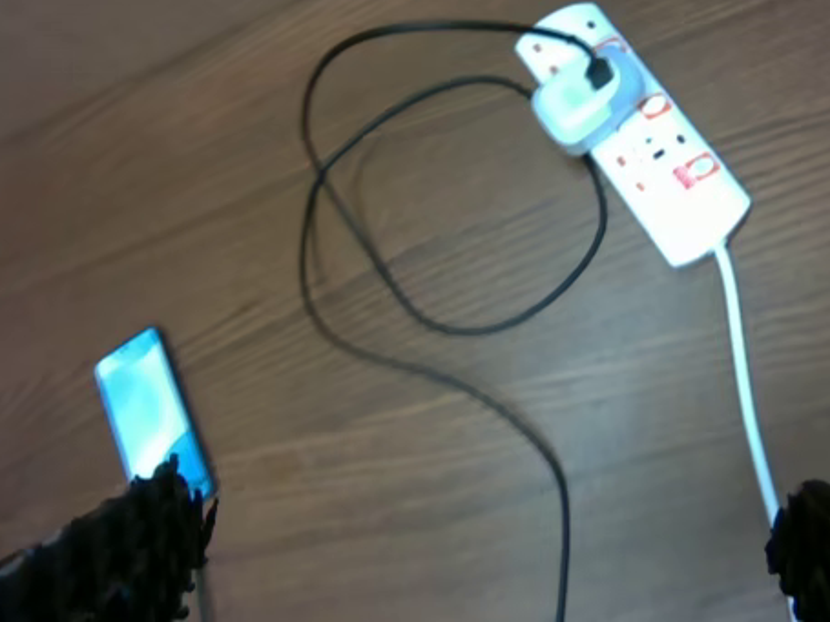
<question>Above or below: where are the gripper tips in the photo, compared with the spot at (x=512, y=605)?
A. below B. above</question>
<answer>B.</answer>
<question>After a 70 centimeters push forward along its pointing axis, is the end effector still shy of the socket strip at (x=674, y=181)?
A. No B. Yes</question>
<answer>A.</answer>
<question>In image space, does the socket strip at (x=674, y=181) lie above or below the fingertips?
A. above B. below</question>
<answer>A.</answer>
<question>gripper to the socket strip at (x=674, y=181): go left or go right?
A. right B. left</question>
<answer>A.</answer>
